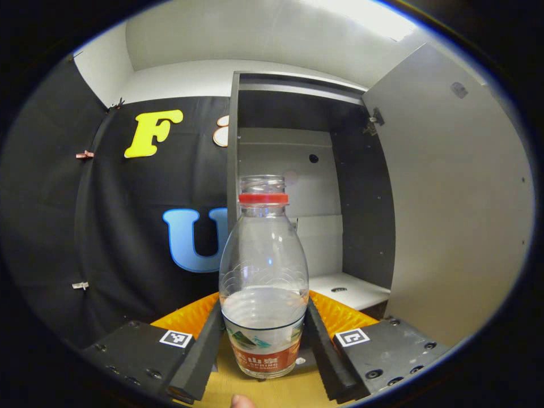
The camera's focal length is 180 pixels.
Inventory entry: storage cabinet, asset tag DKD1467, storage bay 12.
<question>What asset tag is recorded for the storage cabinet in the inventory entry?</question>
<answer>DKD1467</answer>
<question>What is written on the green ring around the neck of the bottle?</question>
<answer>The ring is red, with no visible writing.</answer>
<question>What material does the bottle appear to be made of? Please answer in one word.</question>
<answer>Plastic</answer>
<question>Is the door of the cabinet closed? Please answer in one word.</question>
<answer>No</answer>
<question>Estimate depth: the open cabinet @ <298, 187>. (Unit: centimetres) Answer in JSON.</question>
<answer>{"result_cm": 61.4}</answer>
